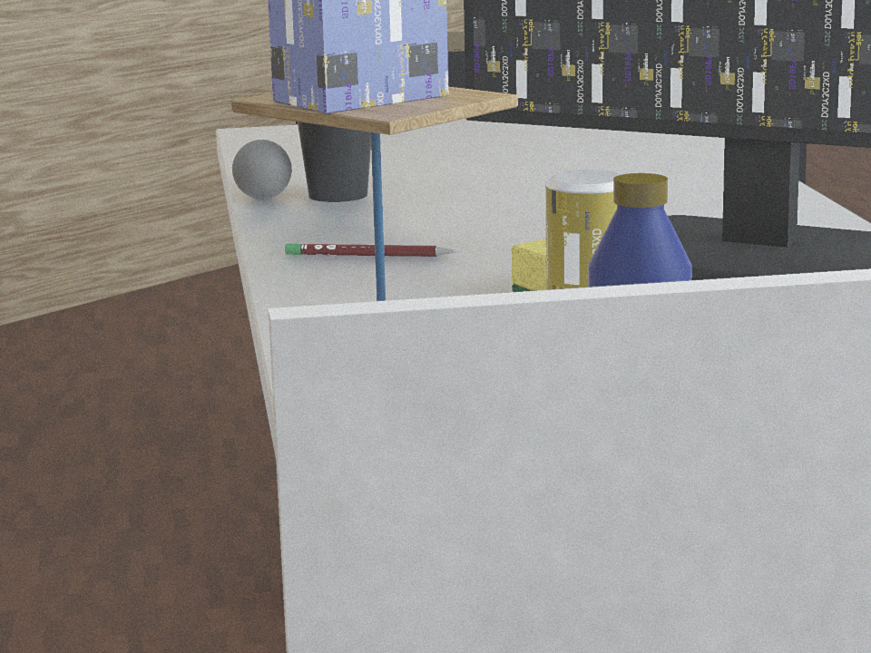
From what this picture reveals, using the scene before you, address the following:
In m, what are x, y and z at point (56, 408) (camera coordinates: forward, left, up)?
(3.647, 0.767, -0.166)

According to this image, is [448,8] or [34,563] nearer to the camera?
[34,563]

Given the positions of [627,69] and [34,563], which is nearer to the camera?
[627,69]

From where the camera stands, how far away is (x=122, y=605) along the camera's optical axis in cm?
275.2

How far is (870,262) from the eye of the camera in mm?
1400

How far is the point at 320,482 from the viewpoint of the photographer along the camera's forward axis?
88.9cm

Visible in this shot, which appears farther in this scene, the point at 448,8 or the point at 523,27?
the point at 448,8

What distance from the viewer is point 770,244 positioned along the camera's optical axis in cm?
145.7

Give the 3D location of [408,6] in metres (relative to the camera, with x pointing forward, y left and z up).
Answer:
(1.111, 0.017, 0.197)

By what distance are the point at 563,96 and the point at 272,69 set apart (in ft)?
1.38

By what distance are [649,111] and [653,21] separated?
0.07m

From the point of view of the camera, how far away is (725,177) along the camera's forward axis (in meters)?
1.46

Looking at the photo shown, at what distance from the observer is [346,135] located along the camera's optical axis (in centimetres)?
167.5

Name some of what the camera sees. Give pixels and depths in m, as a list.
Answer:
- ball (261,169): 1.684 m

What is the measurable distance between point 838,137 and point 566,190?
1.207 feet

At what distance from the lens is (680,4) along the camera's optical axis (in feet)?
4.68

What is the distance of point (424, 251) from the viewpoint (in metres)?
1.49

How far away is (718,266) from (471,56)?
292 mm
